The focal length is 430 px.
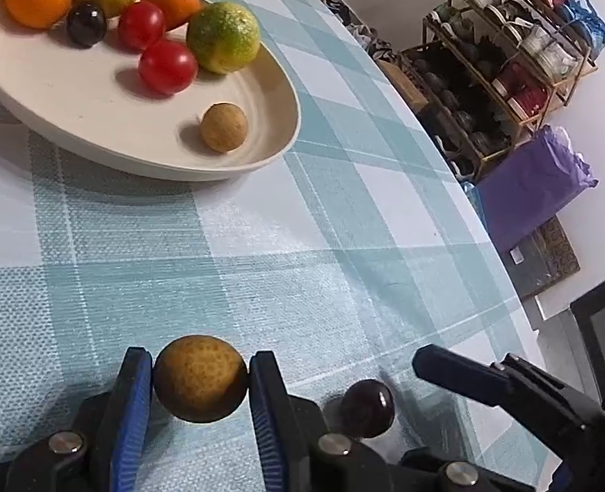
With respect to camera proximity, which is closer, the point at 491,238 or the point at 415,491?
the point at 415,491

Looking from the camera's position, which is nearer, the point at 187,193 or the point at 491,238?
the point at 187,193

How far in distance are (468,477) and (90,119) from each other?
22.1 cm

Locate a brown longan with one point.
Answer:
(202,387)

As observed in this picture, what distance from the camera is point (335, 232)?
280 mm

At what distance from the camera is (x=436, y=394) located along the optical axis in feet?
0.86

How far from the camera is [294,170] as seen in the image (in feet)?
0.95

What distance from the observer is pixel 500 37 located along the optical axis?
172.6cm

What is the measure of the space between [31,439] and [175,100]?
0.21 m

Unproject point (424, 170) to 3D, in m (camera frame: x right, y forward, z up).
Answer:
(0.137, 0.454, 0.081)

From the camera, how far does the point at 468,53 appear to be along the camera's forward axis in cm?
176.0

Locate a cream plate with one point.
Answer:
(45, 87)

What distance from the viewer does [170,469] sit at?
5.40 inches

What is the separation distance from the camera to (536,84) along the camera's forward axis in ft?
5.12

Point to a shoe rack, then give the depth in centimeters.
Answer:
(511,45), 159.0 centimeters

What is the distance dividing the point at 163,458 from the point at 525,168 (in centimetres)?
177.5

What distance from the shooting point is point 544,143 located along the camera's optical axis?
1.50 metres

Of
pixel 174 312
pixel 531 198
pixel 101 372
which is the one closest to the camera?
pixel 101 372

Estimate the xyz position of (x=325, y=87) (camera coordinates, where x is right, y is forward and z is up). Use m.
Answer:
(0.028, 0.413, 0.159)

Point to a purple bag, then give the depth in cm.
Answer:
(535,184), 154.1 cm

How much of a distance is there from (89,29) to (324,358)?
0.775ft
